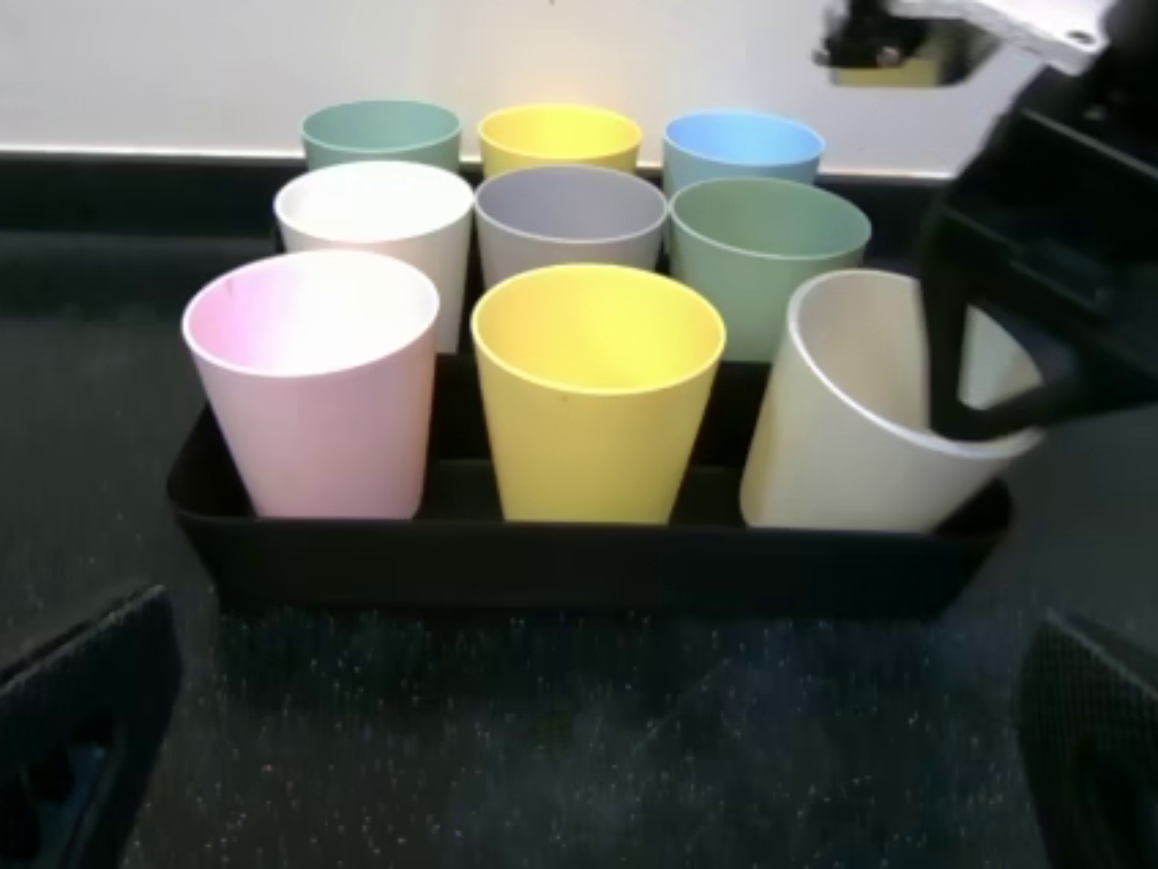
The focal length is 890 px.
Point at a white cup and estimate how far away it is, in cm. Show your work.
Pixel: (386, 209)
Opposite edges: (312, 172), (466, 276)
Apparent span = sqrt((466 - 312)**2 + (276 - 172)**2) = 186 px
Physical span ~ 7.7 cm
Distance = focal length * physical span / apparent span = 890 * 7.7 / 186 = 36.8 cm
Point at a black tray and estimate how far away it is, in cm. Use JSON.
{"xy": [708, 564], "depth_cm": 26.5}
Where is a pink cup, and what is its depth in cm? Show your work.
Pixel: (312, 323)
Opposite edges: (311, 252), (311, 515)
Apparent span = 515 - 252 = 263 px
Physical span ~ 8.3 cm
Distance = focal length * physical span / apparent span = 890 * 8.3 / 263 = 28.1 cm
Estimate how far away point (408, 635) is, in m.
0.27
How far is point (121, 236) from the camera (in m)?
0.48
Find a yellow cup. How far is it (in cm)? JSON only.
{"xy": [599, 334], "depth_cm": 30.3}
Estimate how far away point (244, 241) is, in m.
0.48
